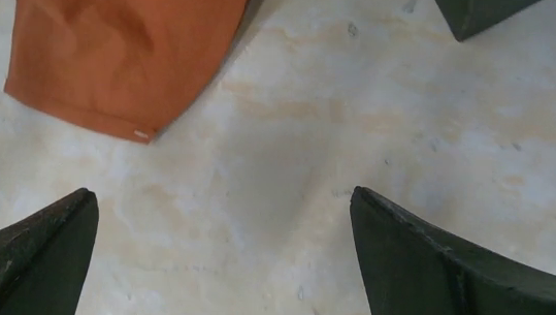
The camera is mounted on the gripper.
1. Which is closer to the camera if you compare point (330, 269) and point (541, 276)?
point (541, 276)
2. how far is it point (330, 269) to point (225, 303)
about 5.7 cm
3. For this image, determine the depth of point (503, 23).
about 17.2 cm
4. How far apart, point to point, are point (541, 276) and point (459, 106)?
about 10.3 cm
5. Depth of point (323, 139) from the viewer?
about 19.8 cm
